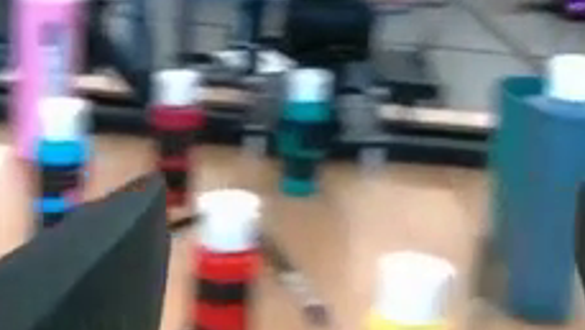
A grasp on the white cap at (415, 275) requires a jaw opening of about thirty-one millimetres.
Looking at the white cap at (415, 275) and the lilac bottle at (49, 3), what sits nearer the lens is the white cap.
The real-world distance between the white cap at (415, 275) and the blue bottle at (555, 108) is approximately one hundred eighty-one millimetres.
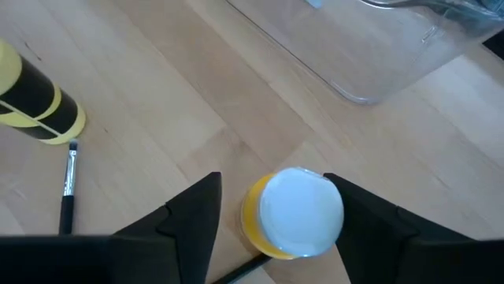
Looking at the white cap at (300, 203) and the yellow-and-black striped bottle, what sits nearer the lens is the white cap.
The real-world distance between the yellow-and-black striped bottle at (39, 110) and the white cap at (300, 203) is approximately one hundred forty-nine millimetres.
